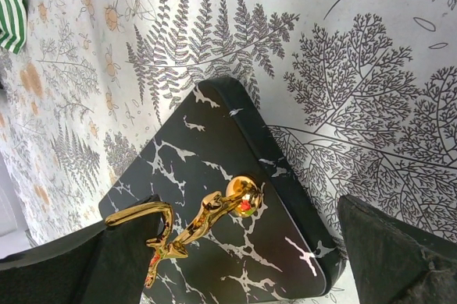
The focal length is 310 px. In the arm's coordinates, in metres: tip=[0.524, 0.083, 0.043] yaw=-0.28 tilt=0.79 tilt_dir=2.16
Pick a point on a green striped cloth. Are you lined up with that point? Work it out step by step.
Green striped cloth: at (16, 39)
Where the gripper would land if it went straight down: (273, 185)
Offset right in the picture ≈ -0.395 m
Offset up in the picture ≈ 0.073 m
Picture right, in the arm's axes = (cos(yaw), sin(yaw)) = (cos(-0.28), sin(-0.28)) = (0.961, -0.276)
Picture up, in the arm's axes = (-sin(yaw), cos(yaw)) = (0.276, 0.961)
Move = offset right × picture right + offset up × picture up = -0.395 × (0.961, -0.276) + 0.073 × (0.276, 0.961) = (-0.359, 0.179) m
New position = tip + move = (0.524, 0.083) + (-0.359, 0.179) = (0.165, 0.262) m
Length of the move = √((-0.359)² + 0.179²) = 0.401 m
Lined up (within 0.02 m)? 0.401 ≥ 0.02, so no
